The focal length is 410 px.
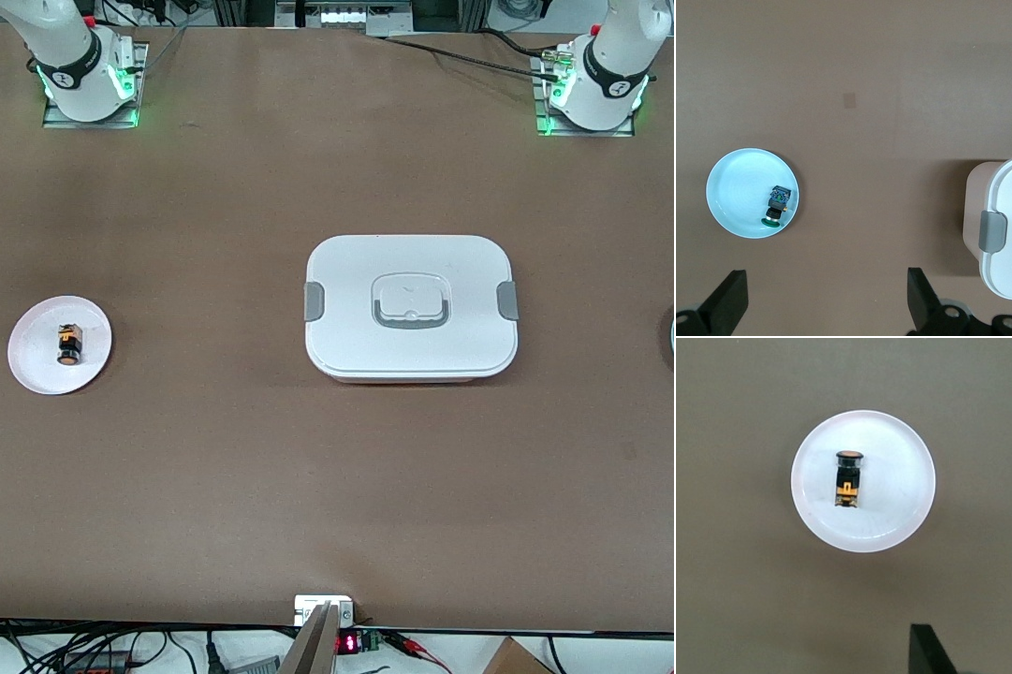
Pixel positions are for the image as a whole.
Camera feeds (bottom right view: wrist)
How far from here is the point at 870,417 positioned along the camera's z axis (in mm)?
522

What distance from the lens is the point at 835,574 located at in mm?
579

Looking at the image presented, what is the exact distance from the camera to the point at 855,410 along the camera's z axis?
1.683ft

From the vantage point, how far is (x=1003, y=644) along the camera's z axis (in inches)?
22.84

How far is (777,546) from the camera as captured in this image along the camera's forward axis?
1.893ft

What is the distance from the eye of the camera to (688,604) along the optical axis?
0.603m

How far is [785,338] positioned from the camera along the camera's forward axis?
520 millimetres

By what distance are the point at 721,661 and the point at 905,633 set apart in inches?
10.87

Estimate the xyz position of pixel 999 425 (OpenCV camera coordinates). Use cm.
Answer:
(19.5, -10.2, 52.4)

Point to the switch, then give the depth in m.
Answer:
(845,478), 0.513 m

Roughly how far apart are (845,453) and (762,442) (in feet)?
0.390

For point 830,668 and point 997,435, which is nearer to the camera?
point 997,435

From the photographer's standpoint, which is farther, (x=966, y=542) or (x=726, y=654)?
(x=726, y=654)

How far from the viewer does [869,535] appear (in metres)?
0.560

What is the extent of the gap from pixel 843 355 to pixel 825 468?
0.147 meters

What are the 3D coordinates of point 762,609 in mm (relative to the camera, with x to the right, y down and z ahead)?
(-119, 148, 596)

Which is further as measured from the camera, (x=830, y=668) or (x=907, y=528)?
(x=830, y=668)

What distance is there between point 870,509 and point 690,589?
0.948ft
